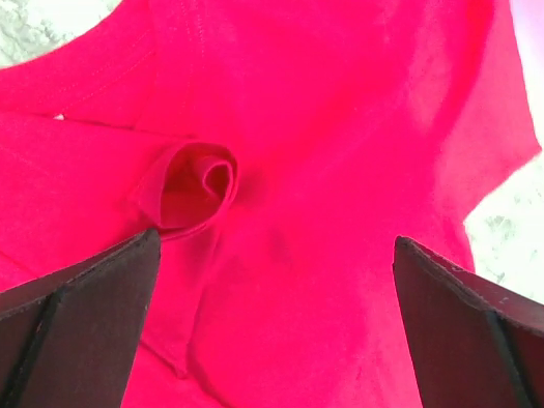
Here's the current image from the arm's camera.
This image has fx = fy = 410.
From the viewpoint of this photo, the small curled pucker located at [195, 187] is 21.8 centimeters away.
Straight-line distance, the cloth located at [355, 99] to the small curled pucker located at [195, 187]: 11.9 centimeters.
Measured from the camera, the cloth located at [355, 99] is 25.9 centimeters away.
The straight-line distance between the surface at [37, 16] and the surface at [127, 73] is 4.8 centimeters.
